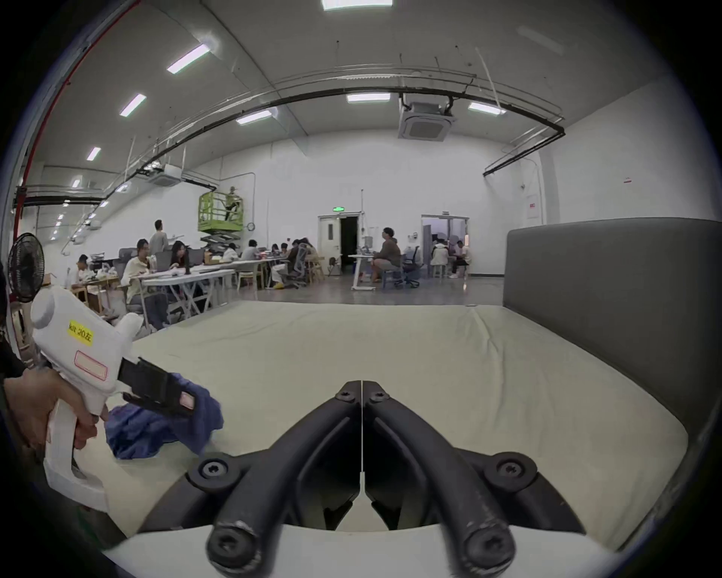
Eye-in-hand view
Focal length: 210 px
From the camera, how far is pixel <461, 138>? Tell me briefly.
Approximately 587 centimetres.
How far back from the lens is pixel <271, 256>? Tell me briefly.
About 467 centimetres.
Pixel <535, 221> is how far from the camera? Tell me briefly.
Depth: 555 centimetres.
What is the depth value of pixel <241, 165>? Tell me briefly.
Around 667 centimetres.
Find the depth of pixel <266, 122>. Tell me briefly.
515 centimetres.
How much extra depth does pixel <311, 239> have over pixel <254, 245>? Tell me briefly.
233 centimetres more distance.
Pixel <266, 122> is how far from pixel <461, 138>? Tell me briefly.
671 centimetres
